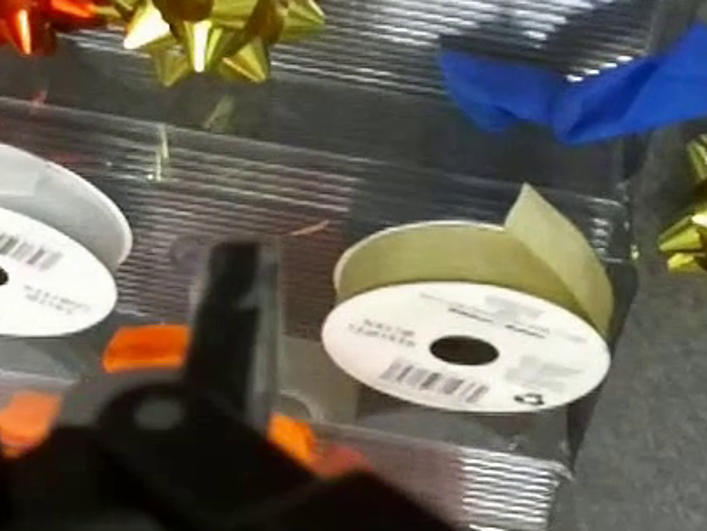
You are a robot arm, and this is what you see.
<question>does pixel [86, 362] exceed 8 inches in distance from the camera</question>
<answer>Yes</answer>
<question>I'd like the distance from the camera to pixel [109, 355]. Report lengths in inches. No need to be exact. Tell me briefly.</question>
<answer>The distance from the camera to pixel [109, 355] is 16 inches.</answer>
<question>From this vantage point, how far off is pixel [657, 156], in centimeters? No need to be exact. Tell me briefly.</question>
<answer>In this image, the depth of pixel [657, 156] is roughly 41 centimeters.</answer>
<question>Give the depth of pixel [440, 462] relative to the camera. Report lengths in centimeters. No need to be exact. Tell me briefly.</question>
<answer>In this image, the depth of pixel [440, 462] is roughly 41 centimeters.</answer>
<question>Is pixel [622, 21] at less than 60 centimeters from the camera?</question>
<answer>Yes</answer>
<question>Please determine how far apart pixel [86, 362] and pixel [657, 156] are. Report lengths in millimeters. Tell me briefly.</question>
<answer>Pixel [86, 362] and pixel [657, 156] are 192 millimeters apart.</answer>
